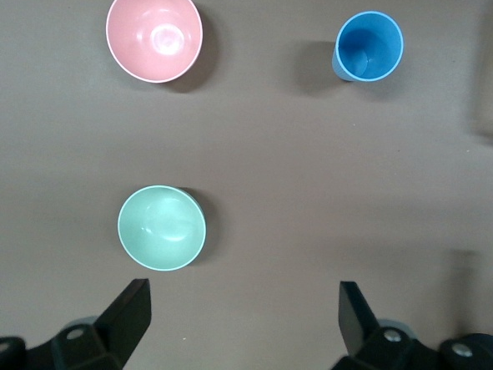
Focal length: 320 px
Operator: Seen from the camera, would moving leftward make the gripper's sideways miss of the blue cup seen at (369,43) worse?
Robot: yes
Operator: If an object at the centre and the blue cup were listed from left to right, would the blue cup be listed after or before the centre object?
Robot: after
